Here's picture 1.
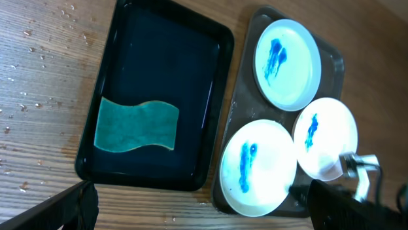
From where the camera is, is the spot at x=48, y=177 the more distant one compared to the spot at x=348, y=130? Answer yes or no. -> no
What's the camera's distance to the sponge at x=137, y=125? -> 29.6 cm
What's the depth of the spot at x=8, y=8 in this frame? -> 25.7 cm
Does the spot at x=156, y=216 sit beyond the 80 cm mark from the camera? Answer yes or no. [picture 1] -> no
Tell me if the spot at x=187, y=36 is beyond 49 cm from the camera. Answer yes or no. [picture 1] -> no
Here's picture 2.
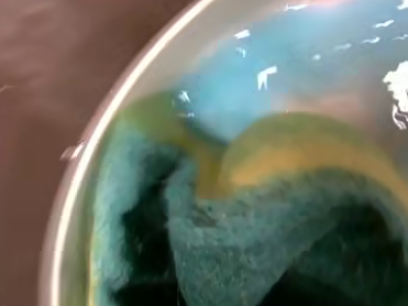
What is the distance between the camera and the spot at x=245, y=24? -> 9.0 cm
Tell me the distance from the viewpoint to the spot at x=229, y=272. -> 7.4 cm
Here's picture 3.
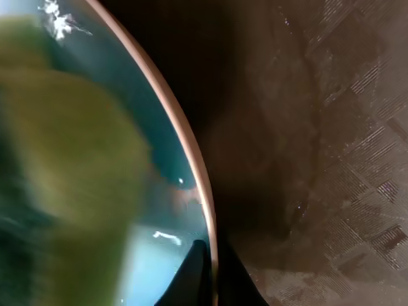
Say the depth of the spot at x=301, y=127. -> 7.4 cm
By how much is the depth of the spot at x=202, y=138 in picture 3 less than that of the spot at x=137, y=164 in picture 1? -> 24.0 cm
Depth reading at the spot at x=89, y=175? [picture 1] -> 29.6 cm
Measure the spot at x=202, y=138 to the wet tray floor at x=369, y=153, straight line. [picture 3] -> 4.6 cm
